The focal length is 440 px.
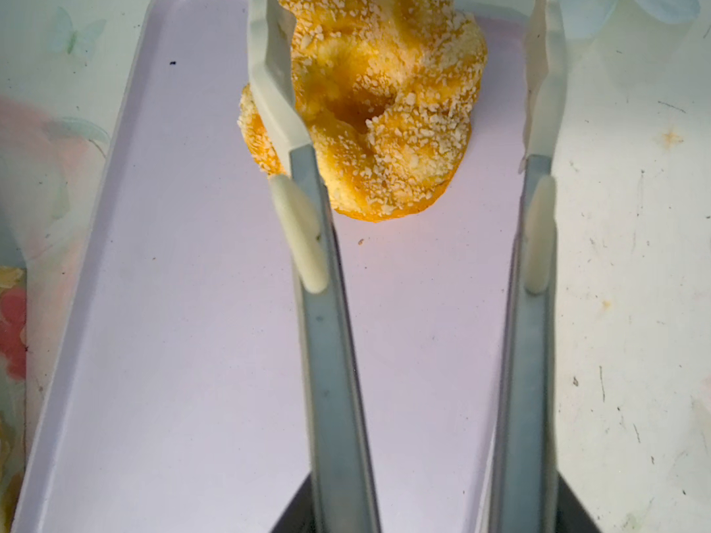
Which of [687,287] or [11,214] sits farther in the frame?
[11,214]

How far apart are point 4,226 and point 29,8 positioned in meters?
0.145

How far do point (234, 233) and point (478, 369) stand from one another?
171mm

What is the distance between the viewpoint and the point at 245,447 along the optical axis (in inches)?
11.44

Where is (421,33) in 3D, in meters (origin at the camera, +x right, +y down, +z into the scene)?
(0.031, -0.101, 0.197)

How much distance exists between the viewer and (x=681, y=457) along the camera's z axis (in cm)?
23.3

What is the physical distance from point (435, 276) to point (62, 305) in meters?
0.248

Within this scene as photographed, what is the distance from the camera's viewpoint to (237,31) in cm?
30.7

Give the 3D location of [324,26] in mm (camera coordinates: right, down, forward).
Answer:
(-13, -101, 199)

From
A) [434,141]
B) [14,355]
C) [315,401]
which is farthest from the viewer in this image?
[14,355]

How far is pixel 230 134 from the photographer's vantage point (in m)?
0.303

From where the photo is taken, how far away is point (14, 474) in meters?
0.323

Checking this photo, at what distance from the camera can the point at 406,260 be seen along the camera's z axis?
271mm

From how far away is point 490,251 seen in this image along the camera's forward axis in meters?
0.260

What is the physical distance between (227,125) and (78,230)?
12.1 centimetres

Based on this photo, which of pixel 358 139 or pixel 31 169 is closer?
pixel 358 139

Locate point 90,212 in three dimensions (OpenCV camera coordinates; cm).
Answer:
(-17.3, -3.5, 32.8)

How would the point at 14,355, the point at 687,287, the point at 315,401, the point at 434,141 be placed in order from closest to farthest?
the point at 315,401
the point at 434,141
the point at 687,287
the point at 14,355

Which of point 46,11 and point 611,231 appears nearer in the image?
point 611,231

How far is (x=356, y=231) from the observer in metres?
0.278

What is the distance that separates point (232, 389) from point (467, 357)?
0.145 metres

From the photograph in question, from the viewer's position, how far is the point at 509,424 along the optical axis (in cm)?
7.7

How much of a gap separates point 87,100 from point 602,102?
344 millimetres
